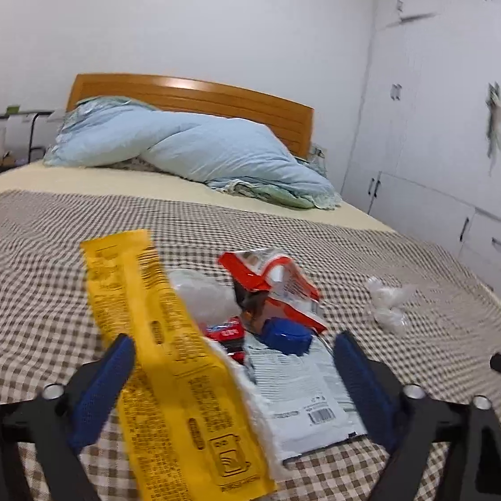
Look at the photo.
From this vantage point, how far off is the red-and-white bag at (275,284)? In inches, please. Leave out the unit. 9.7
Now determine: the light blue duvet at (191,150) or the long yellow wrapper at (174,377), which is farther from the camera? light blue duvet
